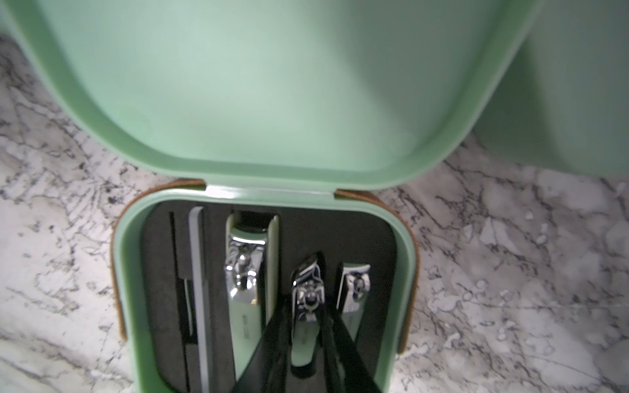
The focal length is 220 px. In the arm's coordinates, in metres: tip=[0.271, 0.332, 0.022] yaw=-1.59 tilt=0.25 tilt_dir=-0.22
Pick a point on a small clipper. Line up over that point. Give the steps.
Small clipper: pixel (354, 292)
Spot straight below the gripper: (307, 297)
Gap right in the picture ≈ 0.017 m
Gap up in the picture ≈ 0.014 m
Picture right, in the arm's axes = (cos(yaw), sin(yaw)) = (cos(-1.59), sin(-1.59)) = (-0.019, -1.000)
Picture up, in the arm's axes = (-sin(yaw), cos(yaw)) = (1.000, -0.019)
Move = gap right × picture right + gap up × picture up = 0.017 × (-0.019, -1.000) + 0.014 × (1.000, -0.019) = (0.014, -0.017) m
Target = tip + move = (0.271, 0.332) + (0.014, -0.017) = (0.285, 0.315) m
Length of the move = √(0.014² + (-0.017)²) = 0.022 m
Already lined up (within 0.02 m)? 0.022 ≥ 0.02, so no
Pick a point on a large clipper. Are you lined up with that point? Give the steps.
Large clipper: pixel (246, 289)
Spot straight below the gripper: (307, 297)
Gap right in the picture ≈ -0.023 m
Gap up in the picture ≈ 0.020 m
Picture right, in the arm's axes = (cos(yaw), sin(yaw)) = (cos(-1.59), sin(-1.59)) = (-0.019, -1.000)
Picture up, in the arm's axes = (-sin(yaw), cos(yaw)) = (1.000, -0.019)
Move = gap right × picture right + gap up × picture up = -0.023 × (-0.019, -1.000) + 0.020 × (1.000, -0.019) = (0.020, 0.023) m
Target = tip + move = (0.271, 0.332) + (0.020, 0.023) = (0.291, 0.355) m
Length of the move = √(0.020² + 0.023²) = 0.030 m
Lined up (within 0.02 m)? 0.030 ≥ 0.02, so no
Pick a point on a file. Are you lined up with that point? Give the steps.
File: pixel (199, 289)
Spot straight below the gripper: (307, 297)
Gap right in the picture ≈ -0.043 m
Gap up in the picture ≈ 0.015 m
Picture right, in the arm's axes = (cos(yaw), sin(yaw)) = (cos(-1.59), sin(-1.59)) = (-0.019, -1.000)
Picture up, in the arm's axes = (-sin(yaw), cos(yaw)) = (1.000, -0.019)
Move = gap right × picture right + gap up × picture up = -0.043 × (-0.019, -1.000) + 0.015 × (1.000, -0.019) = (0.016, 0.043) m
Target = tip + move = (0.271, 0.332) + (0.016, 0.043) = (0.287, 0.375) m
Length of the move = √(0.016² + 0.043²) = 0.046 m
Lined up (within 0.02 m)? 0.046 ≥ 0.02, so no
